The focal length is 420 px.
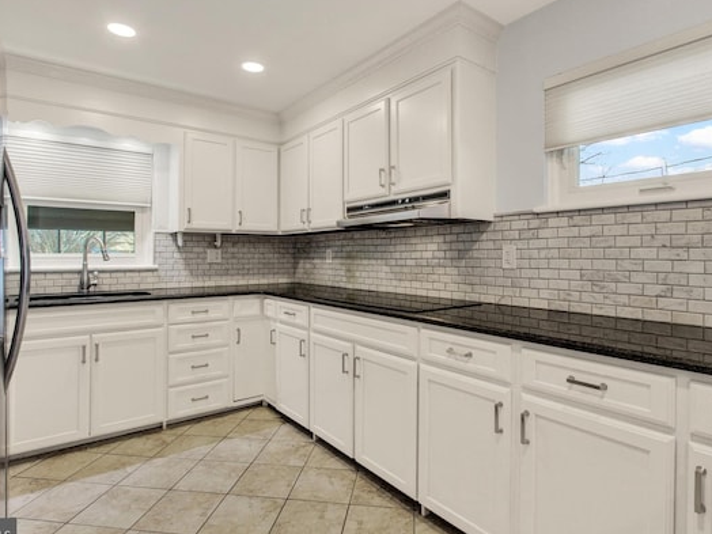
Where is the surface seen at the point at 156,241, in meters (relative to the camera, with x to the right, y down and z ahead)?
(-1.59, -0.21, 3.36)

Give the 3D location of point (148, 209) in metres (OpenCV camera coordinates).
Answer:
(-1.67, -0.46, 3.39)

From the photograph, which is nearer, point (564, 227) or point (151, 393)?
point (564, 227)

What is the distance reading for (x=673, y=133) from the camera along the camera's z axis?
5.74ft

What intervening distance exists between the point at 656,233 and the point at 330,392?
182cm

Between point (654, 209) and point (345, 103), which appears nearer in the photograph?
point (654, 209)

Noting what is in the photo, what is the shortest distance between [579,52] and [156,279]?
318cm

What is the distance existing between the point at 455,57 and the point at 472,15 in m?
0.23

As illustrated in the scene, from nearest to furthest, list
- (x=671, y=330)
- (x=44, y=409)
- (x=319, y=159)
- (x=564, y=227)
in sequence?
(x=671, y=330), (x=564, y=227), (x=44, y=409), (x=319, y=159)

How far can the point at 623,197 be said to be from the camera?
5.99ft

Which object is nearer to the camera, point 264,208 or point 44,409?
point 44,409

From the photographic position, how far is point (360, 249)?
3.29 m

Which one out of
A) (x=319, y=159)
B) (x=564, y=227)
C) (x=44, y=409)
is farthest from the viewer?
(x=319, y=159)

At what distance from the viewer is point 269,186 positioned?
3.60 metres

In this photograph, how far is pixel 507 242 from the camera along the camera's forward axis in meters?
2.24

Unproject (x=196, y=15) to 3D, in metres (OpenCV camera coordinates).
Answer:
(-0.82, -1.29, 2.13)

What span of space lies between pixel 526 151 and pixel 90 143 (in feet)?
9.90

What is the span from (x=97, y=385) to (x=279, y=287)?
1514mm

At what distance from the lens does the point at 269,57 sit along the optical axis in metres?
2.60

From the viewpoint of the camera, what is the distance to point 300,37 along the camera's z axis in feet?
7.74

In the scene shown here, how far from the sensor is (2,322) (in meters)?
1.07

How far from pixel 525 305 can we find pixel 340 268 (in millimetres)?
1690

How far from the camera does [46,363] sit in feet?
8.15
